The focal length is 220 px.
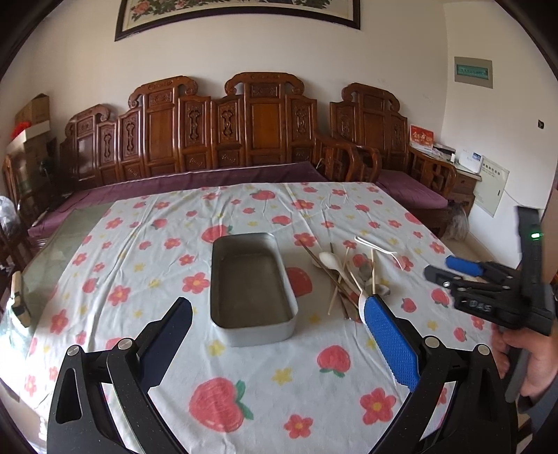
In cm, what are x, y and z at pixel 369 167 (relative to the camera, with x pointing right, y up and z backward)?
(48.2, 37.4, -102.9)

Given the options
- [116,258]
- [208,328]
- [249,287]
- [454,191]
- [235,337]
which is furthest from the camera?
[454,191]

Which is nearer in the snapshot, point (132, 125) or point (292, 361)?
point (292, 361)

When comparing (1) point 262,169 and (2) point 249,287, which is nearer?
(2) point 249,287

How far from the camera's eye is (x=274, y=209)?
2.028 ft

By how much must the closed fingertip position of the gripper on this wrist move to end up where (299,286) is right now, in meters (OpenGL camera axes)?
(0.038, -0.054, -0.253)

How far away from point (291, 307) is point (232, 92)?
1.350 m

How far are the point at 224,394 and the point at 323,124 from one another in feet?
5.076

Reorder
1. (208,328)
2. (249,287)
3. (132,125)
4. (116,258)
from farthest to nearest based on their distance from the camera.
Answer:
(132,125), (116,258), (249,287), (208,328)

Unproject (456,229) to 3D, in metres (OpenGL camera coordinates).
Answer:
(1.505, 0.068, -1.357)

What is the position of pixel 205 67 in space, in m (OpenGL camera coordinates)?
(-0.479, 1.115, -1.023)

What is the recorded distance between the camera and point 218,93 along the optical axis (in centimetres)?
113.9

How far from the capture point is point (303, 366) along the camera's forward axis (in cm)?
25.9

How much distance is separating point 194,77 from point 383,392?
1672mm

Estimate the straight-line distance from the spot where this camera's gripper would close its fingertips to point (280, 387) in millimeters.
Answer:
192

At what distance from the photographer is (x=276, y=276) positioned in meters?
0.401

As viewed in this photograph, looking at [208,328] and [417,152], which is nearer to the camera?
[208,328]

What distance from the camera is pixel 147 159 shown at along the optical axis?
1.185 metres

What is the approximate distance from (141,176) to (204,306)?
1320 mm

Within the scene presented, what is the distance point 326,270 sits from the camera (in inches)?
15.45

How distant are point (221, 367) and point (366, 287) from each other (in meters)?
0.290

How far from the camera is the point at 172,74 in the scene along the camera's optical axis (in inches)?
39.10

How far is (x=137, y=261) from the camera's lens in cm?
41.4

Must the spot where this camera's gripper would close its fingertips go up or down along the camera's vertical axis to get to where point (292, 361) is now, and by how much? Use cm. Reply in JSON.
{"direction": "down", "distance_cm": 13.9}

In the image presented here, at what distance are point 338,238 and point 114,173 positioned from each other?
154.5 centimetres

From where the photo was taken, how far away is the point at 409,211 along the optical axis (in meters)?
0.998

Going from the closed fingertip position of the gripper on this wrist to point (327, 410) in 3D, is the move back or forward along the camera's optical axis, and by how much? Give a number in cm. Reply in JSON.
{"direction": "forward", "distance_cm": 7.3}
